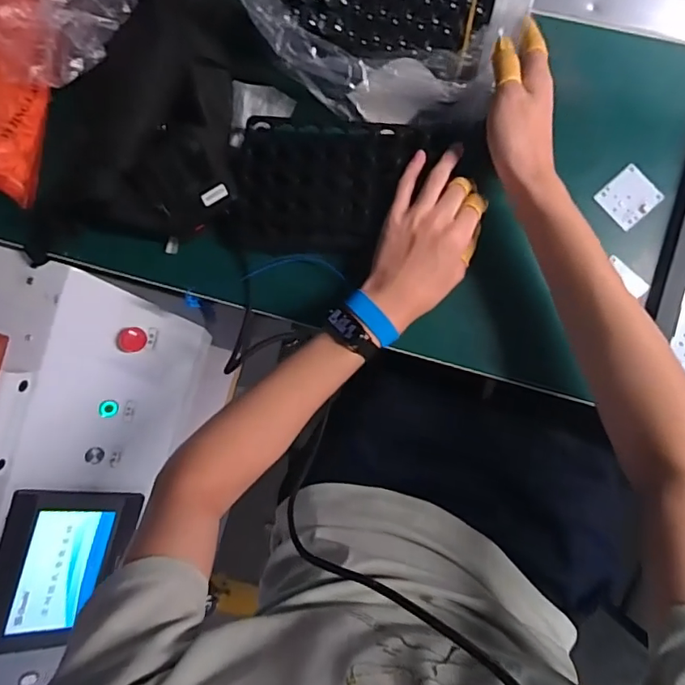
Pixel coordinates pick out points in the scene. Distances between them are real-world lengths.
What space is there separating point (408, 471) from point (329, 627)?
0.771ft

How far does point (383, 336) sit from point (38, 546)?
1.531ft

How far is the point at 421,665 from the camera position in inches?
13.18

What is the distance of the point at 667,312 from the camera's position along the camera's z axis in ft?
1.56

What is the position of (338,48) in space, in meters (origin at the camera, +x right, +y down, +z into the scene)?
(-0.004, -0.257, 0.455)

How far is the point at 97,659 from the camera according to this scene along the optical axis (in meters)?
0.30

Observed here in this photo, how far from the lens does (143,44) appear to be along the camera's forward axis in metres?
0.45

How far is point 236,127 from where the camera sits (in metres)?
0.52

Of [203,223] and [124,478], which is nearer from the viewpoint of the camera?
[203,223]

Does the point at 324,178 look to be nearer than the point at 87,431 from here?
Yes

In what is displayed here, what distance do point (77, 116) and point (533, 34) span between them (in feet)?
1.41

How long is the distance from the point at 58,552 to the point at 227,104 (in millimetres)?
534

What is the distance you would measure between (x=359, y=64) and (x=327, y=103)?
64mm

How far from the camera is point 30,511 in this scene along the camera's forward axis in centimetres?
57.6

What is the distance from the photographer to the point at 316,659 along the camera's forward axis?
323 mm

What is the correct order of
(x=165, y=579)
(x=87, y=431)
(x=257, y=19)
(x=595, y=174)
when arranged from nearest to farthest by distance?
(x=165, y=579) → (x=257, y=19) → (x=595, y=174) → (x=87, y=431)

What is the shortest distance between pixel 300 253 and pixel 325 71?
0.531 ft

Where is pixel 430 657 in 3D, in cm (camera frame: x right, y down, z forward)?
(5.8, 20.9, 34.5)

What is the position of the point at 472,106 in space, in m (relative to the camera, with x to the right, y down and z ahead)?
(0.115, -0.209, 0.461)

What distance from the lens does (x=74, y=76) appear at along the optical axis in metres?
0.48

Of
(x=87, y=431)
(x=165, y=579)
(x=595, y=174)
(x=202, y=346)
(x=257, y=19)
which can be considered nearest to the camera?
(x=165, y=579)

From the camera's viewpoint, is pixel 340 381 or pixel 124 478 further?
pixel 124 478

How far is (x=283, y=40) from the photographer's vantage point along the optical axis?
45.3 centimetres
